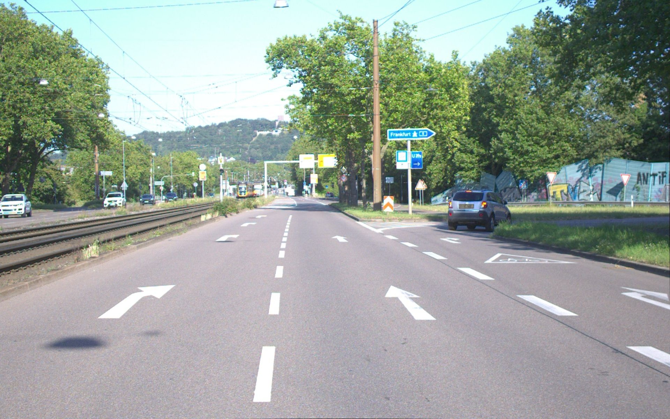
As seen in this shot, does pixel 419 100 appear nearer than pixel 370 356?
No

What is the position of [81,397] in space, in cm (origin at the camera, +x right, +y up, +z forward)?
(-185, -140, 879)

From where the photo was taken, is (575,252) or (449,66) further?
(449,66)

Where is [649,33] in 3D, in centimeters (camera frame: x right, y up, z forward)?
(902, 486, 3407)

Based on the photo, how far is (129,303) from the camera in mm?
15845

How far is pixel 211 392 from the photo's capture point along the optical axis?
9161mm

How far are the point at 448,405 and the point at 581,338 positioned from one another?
452cm

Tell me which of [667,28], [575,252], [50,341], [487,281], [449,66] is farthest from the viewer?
[449,66]

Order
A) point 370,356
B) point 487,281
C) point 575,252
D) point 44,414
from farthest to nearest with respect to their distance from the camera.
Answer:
point 575,252 → point 487,281 → point 370,356 → point 44,414

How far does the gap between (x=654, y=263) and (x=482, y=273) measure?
12.4ft

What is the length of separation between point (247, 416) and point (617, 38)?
28.1 meters

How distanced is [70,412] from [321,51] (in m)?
70.6

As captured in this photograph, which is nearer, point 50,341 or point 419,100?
point 50,341

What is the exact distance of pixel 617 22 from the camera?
112 feet

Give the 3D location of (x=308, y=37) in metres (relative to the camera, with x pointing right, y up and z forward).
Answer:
(-1.59, 10.86, 77.91)

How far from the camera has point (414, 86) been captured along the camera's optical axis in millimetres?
75230

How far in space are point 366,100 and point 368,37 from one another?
4.25m

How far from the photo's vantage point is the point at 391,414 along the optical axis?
820cm

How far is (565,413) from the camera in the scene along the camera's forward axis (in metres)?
8.35

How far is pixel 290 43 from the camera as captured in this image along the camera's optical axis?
77.6 metres

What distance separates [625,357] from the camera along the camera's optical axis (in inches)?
440

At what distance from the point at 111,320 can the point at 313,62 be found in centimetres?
6462

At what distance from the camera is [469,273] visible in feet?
71.4
